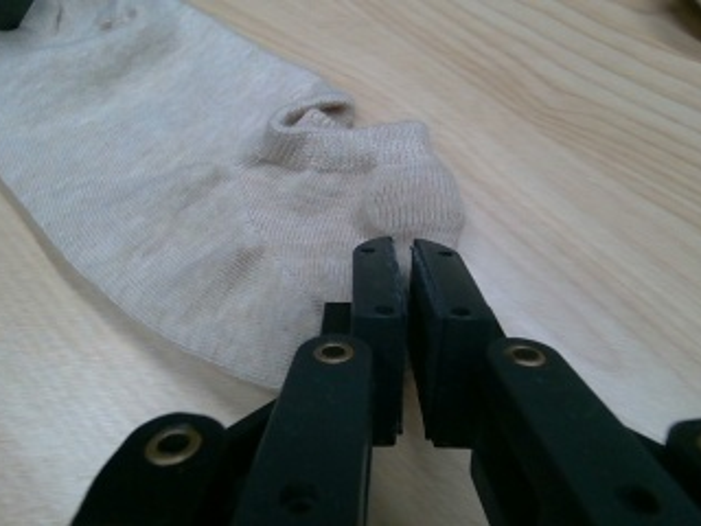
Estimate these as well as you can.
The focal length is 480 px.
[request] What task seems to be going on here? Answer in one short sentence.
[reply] The gripper seems to be picking up or folding a sock on a table.
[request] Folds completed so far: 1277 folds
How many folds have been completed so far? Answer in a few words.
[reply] 1277 folds
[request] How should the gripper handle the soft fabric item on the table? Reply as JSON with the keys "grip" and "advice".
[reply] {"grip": "gentle pinch", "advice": "Pinch a fold or edge of the fabric and lift slowly so it doesn't stretch or snag."}
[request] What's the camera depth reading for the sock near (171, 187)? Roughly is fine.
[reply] The depth is 4 in.
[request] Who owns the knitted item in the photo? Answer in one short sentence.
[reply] I can't tell who owns it from the photo.
